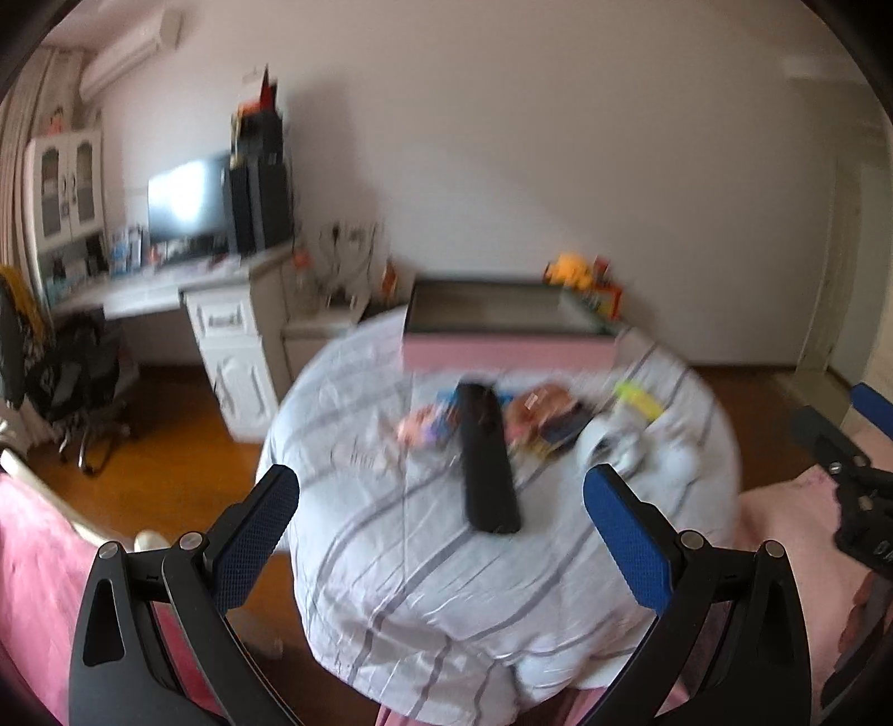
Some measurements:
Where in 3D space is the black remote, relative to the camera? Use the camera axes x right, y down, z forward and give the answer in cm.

(3.6, 9.2, 21.8)

